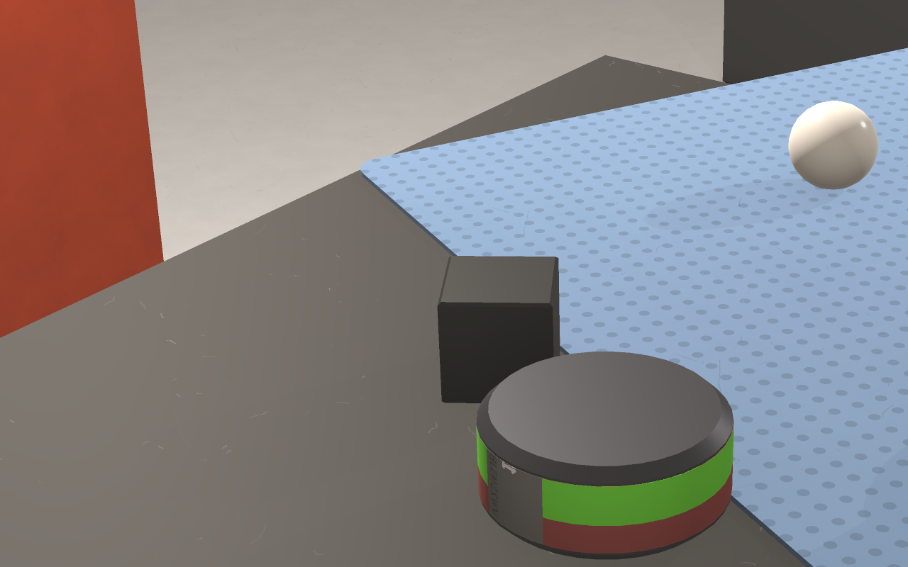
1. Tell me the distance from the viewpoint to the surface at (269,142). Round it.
Roughly 312 cm.
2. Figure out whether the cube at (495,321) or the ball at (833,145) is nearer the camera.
The cube.
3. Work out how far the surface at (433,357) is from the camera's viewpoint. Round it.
Roughly 77 cm.
